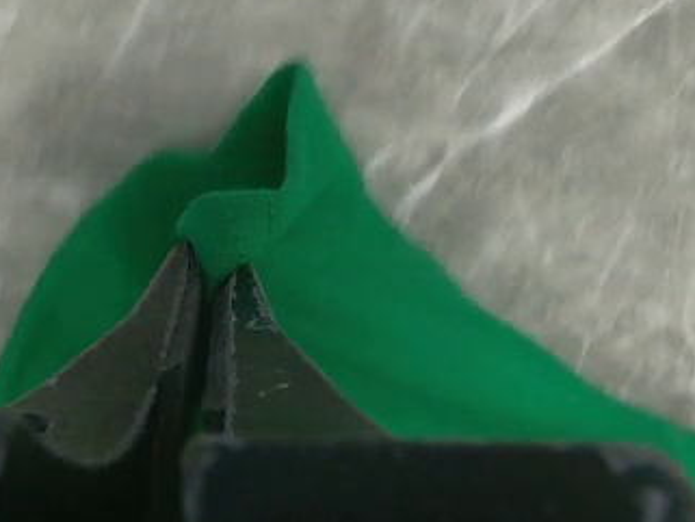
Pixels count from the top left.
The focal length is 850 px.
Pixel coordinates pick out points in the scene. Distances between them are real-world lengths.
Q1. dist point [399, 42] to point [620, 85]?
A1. 3.1 inches

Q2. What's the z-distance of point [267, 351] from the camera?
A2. 3.9 inches

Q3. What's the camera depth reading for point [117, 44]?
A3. 8.4 inches

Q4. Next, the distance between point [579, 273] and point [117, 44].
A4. 6.3 inches

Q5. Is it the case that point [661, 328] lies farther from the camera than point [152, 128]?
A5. yes

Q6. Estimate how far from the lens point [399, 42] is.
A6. 9.6 inches

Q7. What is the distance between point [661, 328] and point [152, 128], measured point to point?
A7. 7.1 inches

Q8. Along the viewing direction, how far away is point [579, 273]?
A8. 11.0 inches

